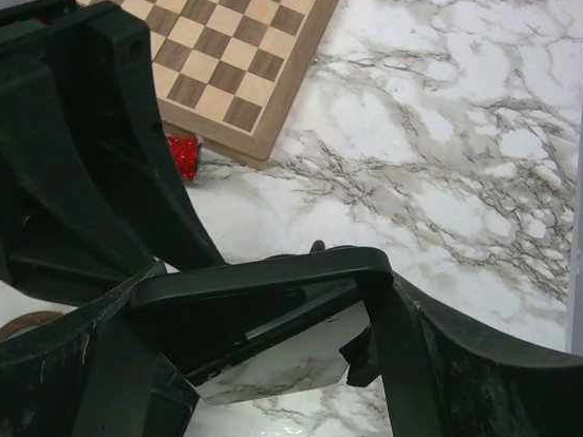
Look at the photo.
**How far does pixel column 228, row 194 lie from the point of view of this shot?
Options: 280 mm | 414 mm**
414 mm

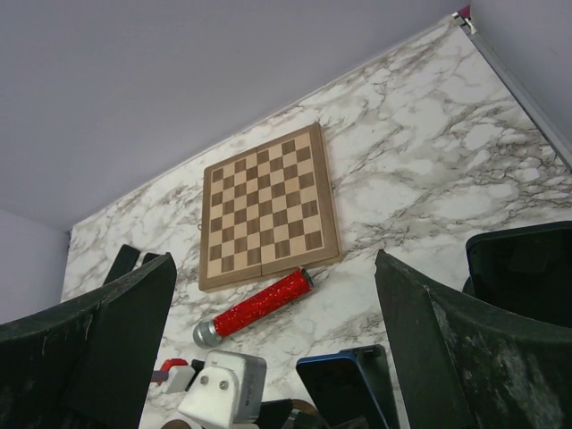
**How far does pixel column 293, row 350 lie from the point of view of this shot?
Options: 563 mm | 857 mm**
563 mm

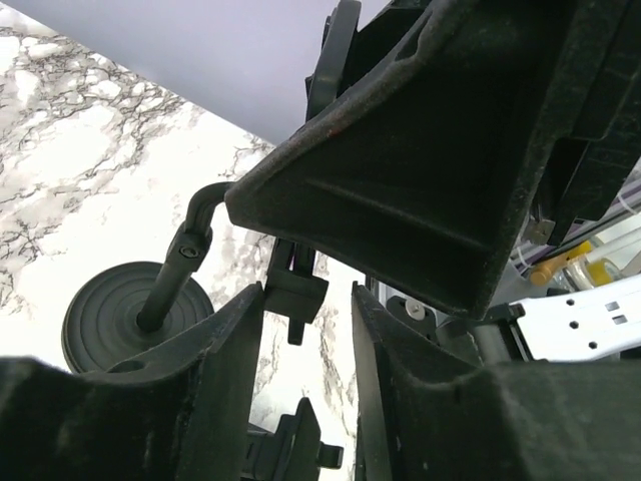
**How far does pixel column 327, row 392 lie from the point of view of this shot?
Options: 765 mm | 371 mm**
371 mm

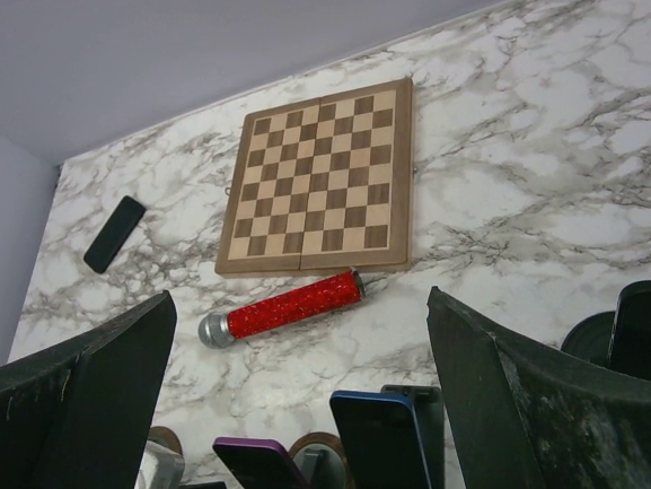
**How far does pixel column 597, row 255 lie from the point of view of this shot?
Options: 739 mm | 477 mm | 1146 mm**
477 mm

